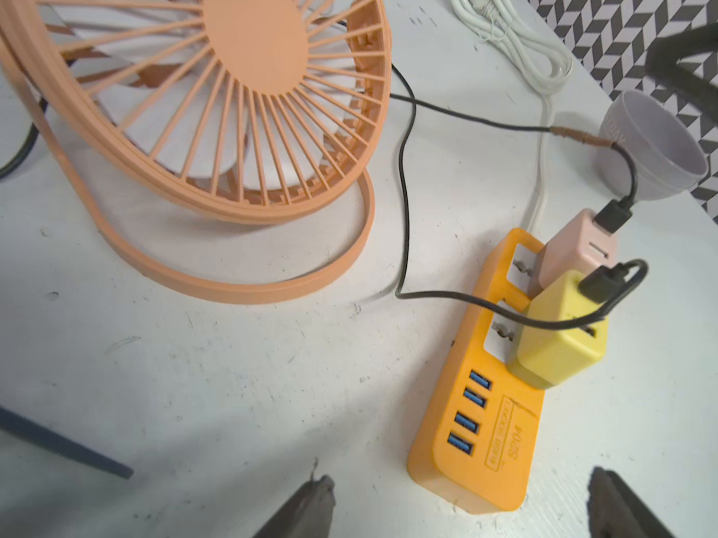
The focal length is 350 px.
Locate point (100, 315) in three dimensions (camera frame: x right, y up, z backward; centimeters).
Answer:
(-10.8, -1.9, -16.6)

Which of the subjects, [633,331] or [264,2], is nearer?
[264,2]

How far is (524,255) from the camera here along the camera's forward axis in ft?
0.707

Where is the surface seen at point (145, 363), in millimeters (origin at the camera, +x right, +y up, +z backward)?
(-88, -38, -162)

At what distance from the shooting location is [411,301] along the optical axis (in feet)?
0.707

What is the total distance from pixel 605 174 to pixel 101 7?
40.9cm

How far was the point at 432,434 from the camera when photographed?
15.2 centimetres

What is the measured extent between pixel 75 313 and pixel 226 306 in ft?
0.185

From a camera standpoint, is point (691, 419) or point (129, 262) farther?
point (691, 419)

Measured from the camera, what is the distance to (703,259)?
362 millimetres

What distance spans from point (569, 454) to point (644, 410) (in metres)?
0.089

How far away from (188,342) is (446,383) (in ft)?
0.404

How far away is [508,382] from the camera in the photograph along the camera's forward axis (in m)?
0.166

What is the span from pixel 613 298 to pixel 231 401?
0.567ft

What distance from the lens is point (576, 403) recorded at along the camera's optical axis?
8.67 inches

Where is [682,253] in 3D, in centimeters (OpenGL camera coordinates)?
(37.2, 1.7, -35.2)

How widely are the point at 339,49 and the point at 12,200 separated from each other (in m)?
0.161

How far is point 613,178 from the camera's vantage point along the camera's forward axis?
0.331m

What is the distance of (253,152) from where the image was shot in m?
0.161

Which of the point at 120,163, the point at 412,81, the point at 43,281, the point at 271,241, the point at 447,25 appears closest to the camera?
the point at 120,163

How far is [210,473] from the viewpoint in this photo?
0.150m

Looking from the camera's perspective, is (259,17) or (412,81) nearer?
(259,17)

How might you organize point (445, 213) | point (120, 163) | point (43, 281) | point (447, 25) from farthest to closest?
1. point (447, 25)
2. point (445, 213)
3. point (43, 281)
4. point (120, 163)
